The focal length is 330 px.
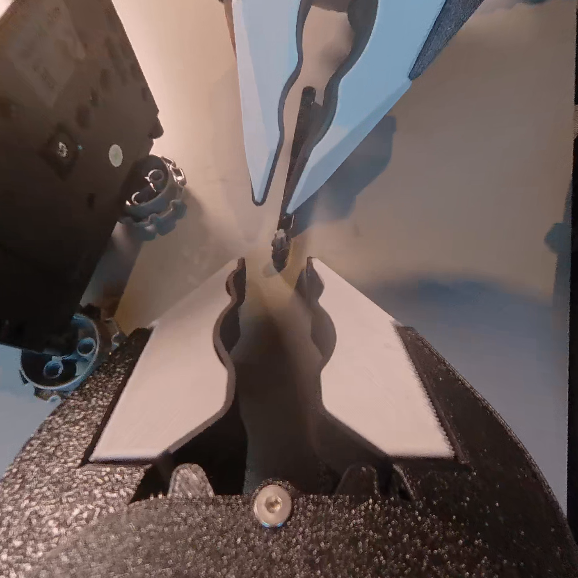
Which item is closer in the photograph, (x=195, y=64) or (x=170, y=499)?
(x=170, y=499)

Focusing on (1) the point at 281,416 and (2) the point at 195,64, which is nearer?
(1) the point at 281,416

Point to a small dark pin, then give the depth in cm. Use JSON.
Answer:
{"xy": [279, 243], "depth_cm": 15.4}

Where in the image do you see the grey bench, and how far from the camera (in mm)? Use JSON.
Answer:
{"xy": [464, 201], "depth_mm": 172}

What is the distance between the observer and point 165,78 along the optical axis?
192 millimetres

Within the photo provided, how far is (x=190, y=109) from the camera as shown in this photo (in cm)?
18.6

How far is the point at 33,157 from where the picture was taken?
8.6cm

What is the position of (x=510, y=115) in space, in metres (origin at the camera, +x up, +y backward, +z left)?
(0.096, -0.188, -0.122)

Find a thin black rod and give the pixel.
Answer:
(298, 150)

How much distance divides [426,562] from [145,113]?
0.508 ft

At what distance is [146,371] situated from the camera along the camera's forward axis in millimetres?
80

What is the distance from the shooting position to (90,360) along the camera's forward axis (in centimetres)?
12.9

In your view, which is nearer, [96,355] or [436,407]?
[436,407]

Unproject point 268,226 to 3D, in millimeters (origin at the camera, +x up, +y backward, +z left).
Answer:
(31, -167, 10)

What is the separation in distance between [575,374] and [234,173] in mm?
188

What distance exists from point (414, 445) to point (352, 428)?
12 millimetres

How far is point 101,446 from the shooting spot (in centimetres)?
6.3

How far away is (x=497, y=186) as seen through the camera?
0.575 ft

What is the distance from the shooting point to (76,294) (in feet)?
0.372

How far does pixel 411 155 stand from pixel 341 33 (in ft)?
0.304
